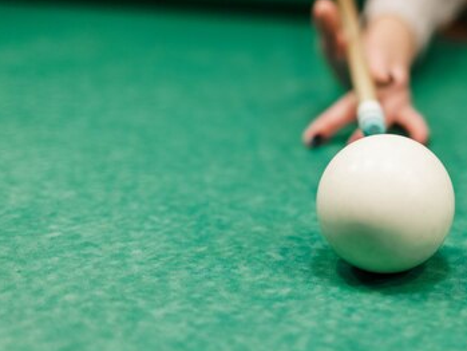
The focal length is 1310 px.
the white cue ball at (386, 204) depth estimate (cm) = 61.2
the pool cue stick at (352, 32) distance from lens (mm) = 889
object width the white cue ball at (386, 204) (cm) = 6.4
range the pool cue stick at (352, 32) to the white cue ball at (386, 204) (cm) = 29.6
